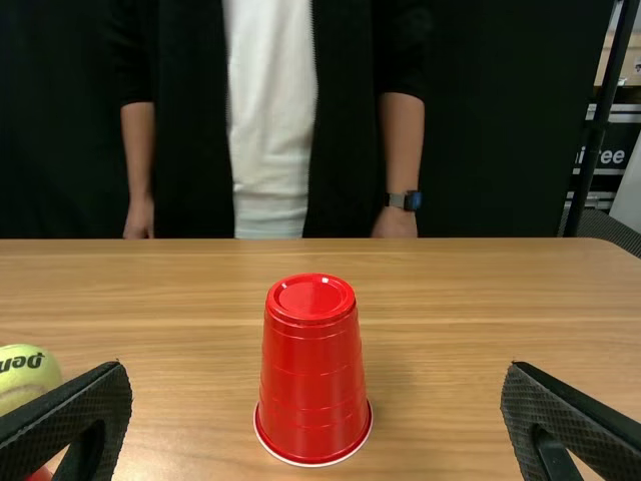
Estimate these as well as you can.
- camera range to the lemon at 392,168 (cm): not in view
